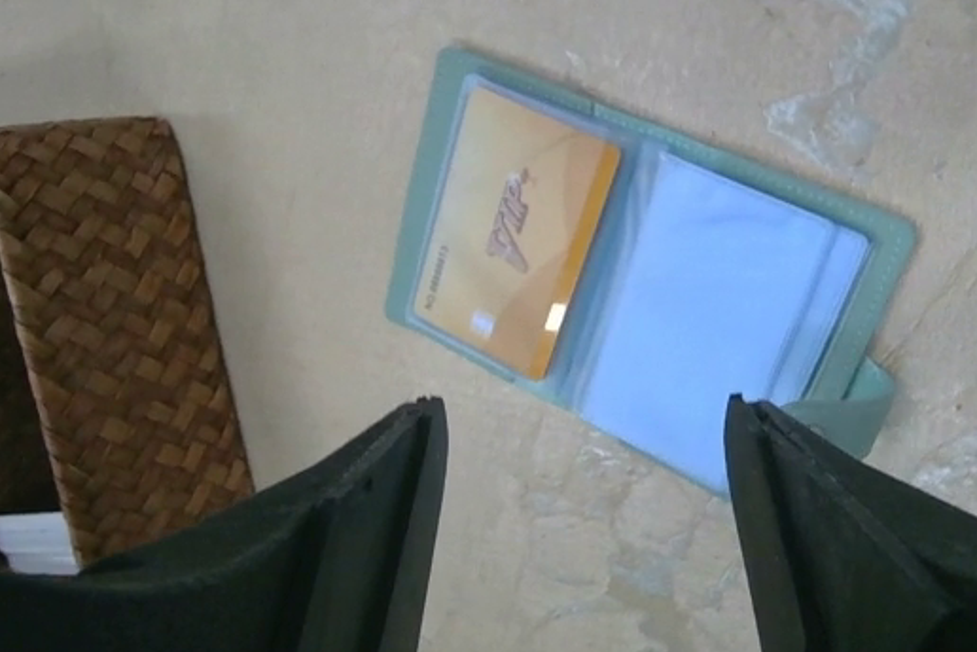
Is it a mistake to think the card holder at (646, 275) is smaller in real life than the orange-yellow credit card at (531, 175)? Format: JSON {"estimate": "yes"}
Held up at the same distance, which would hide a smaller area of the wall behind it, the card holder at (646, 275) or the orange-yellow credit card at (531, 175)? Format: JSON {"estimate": "the orange-yellow credit card"}
